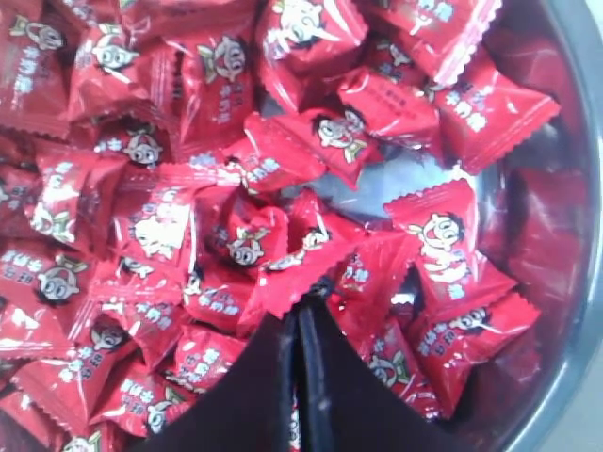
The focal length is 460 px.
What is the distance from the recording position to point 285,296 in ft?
0.337

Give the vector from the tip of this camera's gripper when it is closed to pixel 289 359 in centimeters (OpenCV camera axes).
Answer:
(-0.1, -0.3, -3.4)

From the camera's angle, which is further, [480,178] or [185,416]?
[480,178]

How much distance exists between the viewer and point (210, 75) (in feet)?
0.443

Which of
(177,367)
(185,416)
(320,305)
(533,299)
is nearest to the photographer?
(185,416)

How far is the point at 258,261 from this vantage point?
0.155 metres

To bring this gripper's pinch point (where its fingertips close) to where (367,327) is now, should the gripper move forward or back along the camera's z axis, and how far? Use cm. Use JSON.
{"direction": "forward", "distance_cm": 3.2}

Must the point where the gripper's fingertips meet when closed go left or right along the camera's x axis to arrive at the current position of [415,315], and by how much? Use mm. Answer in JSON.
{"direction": "right", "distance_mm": 40}

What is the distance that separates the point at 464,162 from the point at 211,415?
0.105m

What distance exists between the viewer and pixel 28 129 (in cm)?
14.0

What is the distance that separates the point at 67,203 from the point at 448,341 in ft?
0.412

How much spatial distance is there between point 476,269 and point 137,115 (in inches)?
4.64

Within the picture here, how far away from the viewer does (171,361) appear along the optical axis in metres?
0.165

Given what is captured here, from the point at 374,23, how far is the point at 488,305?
0.091 metres

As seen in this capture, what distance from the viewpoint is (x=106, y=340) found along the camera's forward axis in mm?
164

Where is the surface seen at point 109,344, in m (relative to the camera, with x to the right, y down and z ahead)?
(-0.066, 0.048, 0.164)

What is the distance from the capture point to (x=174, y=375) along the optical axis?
164 millimetres

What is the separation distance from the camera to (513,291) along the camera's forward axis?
0.144 m

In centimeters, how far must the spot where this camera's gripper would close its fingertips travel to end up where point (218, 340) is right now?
4.9

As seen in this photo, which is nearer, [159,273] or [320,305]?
[320,305]

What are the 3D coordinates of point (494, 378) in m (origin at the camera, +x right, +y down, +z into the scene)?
(0.060, 0.053, 0.144)

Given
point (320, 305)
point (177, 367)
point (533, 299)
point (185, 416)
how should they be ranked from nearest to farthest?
point (185, 416)
point (320, 305)
point (533, 299)
point (177, 367)

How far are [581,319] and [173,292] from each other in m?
0.121

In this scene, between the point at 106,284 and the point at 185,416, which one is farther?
the point at 106,284

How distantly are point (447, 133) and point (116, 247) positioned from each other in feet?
0.365

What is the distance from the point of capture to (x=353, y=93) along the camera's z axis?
130mm

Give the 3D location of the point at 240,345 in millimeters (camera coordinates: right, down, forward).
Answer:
(-20, 47, 159)
